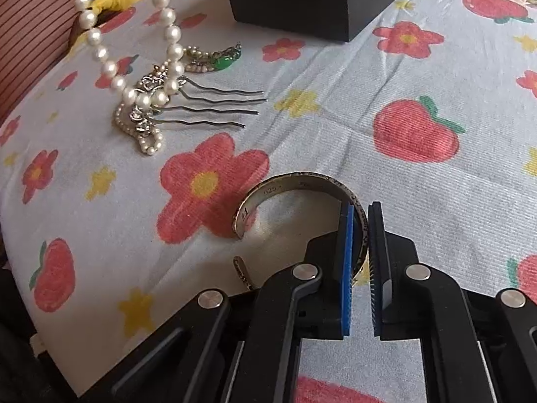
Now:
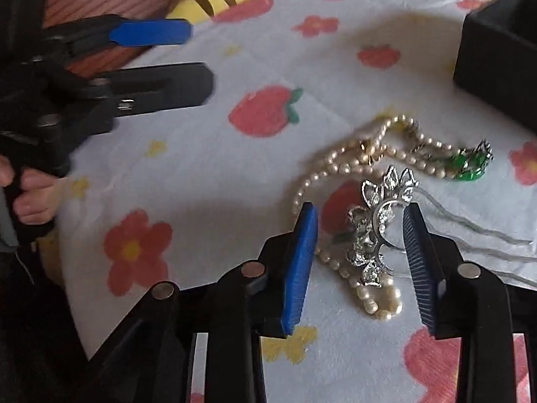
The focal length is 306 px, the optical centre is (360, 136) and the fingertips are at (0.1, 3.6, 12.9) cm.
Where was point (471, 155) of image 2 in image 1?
[225, 53]
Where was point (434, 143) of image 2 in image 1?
[203, 53]
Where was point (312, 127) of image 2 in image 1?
[138, 72]
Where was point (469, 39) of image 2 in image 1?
out of view
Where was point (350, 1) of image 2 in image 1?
out of view
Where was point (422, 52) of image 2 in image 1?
[222, 10]
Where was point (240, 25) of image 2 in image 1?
[111, 32]
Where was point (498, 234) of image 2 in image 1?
[236, 91]
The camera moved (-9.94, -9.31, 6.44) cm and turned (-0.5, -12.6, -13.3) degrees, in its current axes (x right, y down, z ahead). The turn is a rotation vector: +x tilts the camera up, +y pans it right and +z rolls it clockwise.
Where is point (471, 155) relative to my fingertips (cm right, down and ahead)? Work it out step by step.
Match in image 1: (225, 53)
Lens distortion: too large to triangulate
Depth ≈ 16.2 cm
Right of the camera ≈ 6.2 cm
Down from the camera ≈ 1.0 cm
Offset = (right, down, depth) − fingertips = (6.2, 1.0, 16.2) − (0.1, 3.6, 12.9) = (6.1, -2.6, 3.3) cm
Between the fingers? no
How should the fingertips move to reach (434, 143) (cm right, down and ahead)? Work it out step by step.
Match in image 1: (203, 53)
Lens distortion: too large to triangulate
Depth ≈ 17.0 cm
Right of the camera = (x − centre x) × depth ÷ focal length = (434 − 360) × 17.0 ÷ 306 = 4.1 cm
Down from the camera = (y − centre y) × depth ÷ focal length = (143 − 136) × 17.0 ÷ 306 = 0.4 cm
Offset = (right, down, depth) − fingertips = (4.1, 0.4, 17.0) − (0.1, 3.6, 12.9) = (4.0, -3.2, 4.1) cm
Between the fingers? no
